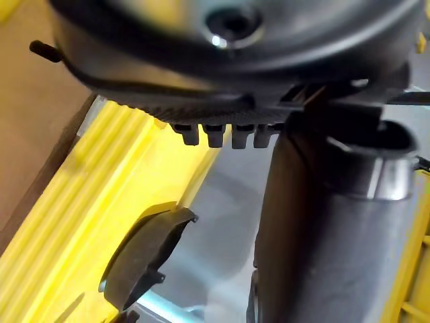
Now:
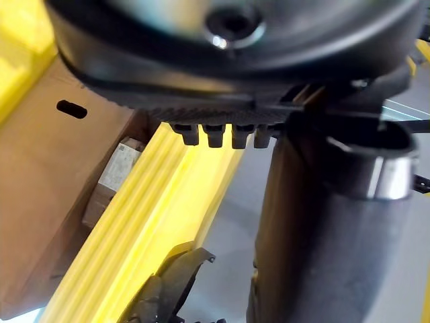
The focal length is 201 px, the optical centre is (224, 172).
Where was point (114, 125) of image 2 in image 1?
hidden
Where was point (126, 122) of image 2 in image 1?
hidden
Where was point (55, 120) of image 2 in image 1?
[25, 58]
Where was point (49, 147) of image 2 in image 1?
[19, 90]
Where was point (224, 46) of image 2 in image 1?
moved
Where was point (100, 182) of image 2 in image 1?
[77, 133]
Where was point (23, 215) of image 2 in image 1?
out of view
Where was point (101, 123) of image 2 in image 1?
hidden
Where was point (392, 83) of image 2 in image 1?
on the gripper
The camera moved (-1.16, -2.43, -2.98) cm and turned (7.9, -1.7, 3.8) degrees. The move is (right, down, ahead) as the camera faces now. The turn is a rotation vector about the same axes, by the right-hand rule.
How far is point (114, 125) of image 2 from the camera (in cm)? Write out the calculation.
In image 1: hidden, so can't triangulate
Depth ≈ 45.2 cm
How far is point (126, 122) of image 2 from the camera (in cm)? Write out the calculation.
In image 1: hidden, so can't triangulate
Depth ≈ 45.1 cm
